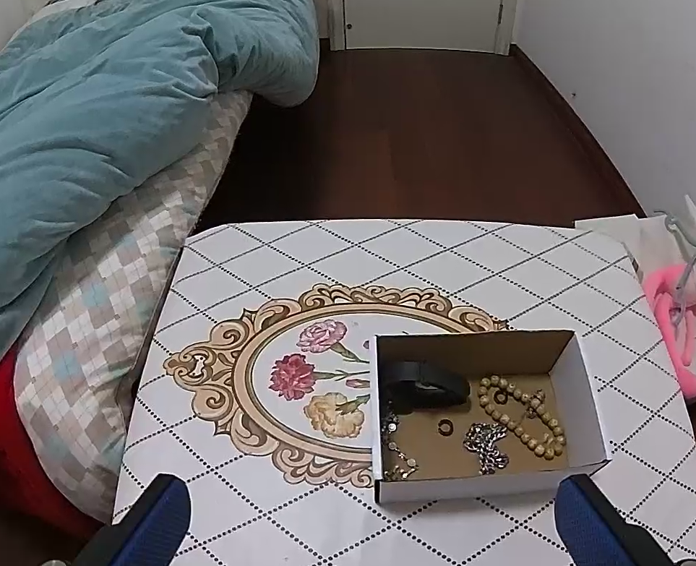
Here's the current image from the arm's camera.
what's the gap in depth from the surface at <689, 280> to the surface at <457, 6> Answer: 1.170 meters
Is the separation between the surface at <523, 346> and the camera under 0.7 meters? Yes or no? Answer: yes
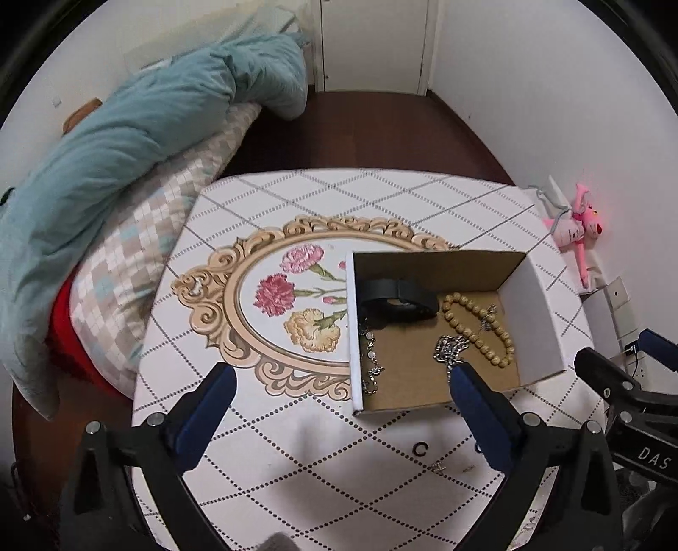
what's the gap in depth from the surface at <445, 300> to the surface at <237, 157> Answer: 0.899 meters
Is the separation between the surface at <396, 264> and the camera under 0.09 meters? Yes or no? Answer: no
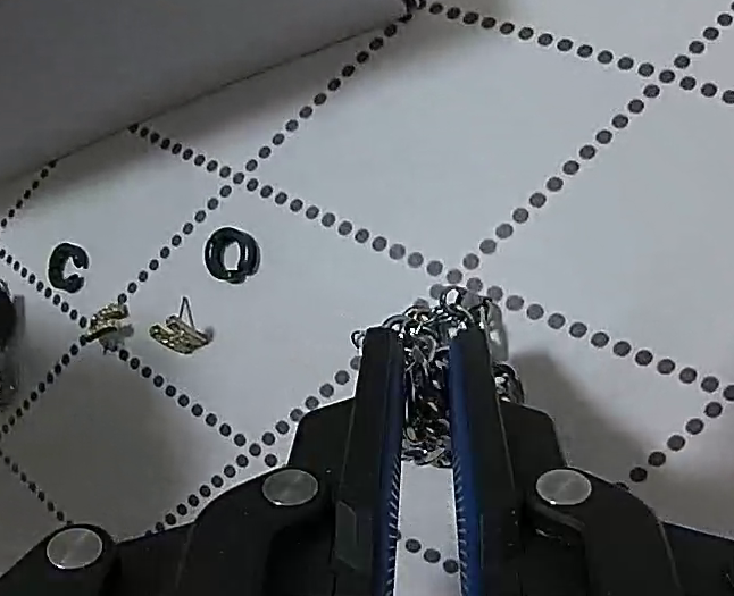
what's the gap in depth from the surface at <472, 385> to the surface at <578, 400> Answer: 0.040 meters
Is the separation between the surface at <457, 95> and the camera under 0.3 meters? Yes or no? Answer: yes
